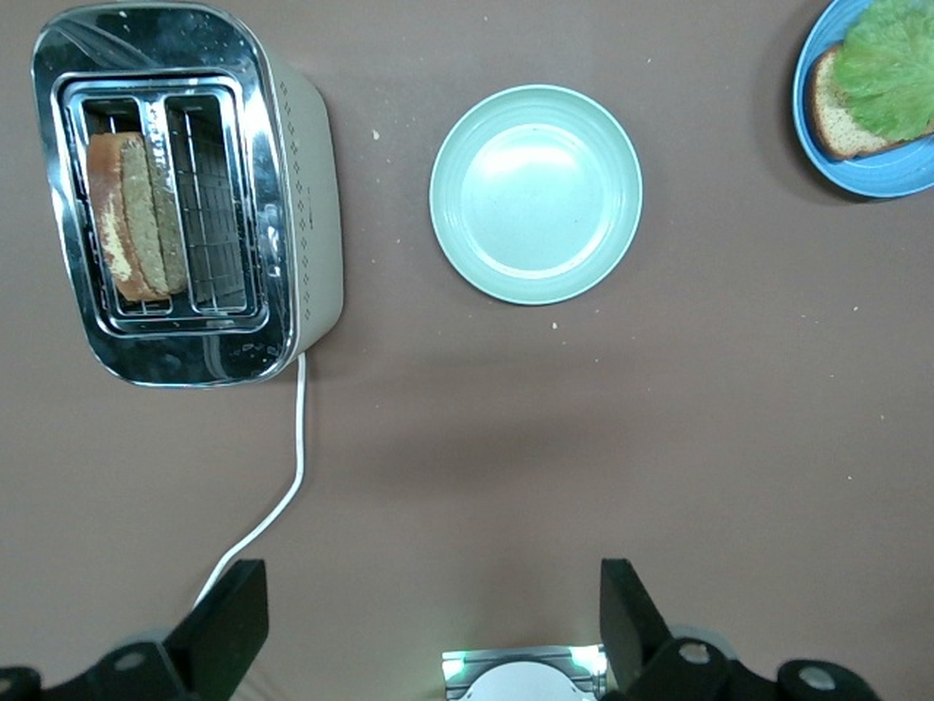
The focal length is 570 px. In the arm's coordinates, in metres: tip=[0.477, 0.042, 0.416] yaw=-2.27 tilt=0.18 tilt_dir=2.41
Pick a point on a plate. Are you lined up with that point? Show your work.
Plate: pixel (536, 175)
Where the gripper would land: (463, 309)
Offset right in the picture: about 0.072 m
Offset up in the picture: about 0.127 m
Picture right, in the arm's axes = (cos(yaw), sin(yaw)) = (cos(-2.27), sin(-2.27)) = (-0.644, -0.765)
Picture up, in the arm's axes = (-sin(yaw), cos(yaw)) = (0.765, -0.644)
Move = offset right * picture right + offset up * picture up = 0.072 * (-0.644, -0.765) + 0.127 * (0.765, -0.644) = (0.051, -0.137) m
Goal = tip + move = (0.477, 0.042) + (0.051, -0.137) = (0.528, -0.095) m
Length of the move = sqrt(0.051^2 + (-0.137)^2) = 0.146 m
Lined up (within 0.02 m)? 0.146 >= 0.02, so no
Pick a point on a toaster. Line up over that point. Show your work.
Toaster: pixel (235, 127)
Where the gripper would land: (463, 309)
Offset right in the picture: about -0.140 m
Offset up in the picture: about 0.153 m
Picture right, in the arm's axes = (cos(yaw), sin(yaw)) = (cos(-2.27), sin(-2.27)) = (-0.644, -0.765)
Picture up, in the arm's axes = (-sin(yaw), cos(yaw)) = (0.765, -0.644)
Move = offset right * picture right + offset up * picture up = -0.140 * (-0.644, -0.765) + 0.153 * (0.765, -0.644) = (0.207, 0.009) m
Goal = tip + move = (0.477, 0.042) + (0.207, 0.009) = (0.684, 0.051) m
Length of the move = sqrt(0.207^2 + 0.009^2) = 0.207 m
Lined up already (within 0.02 m)? 0.207 >= 0.02, so no
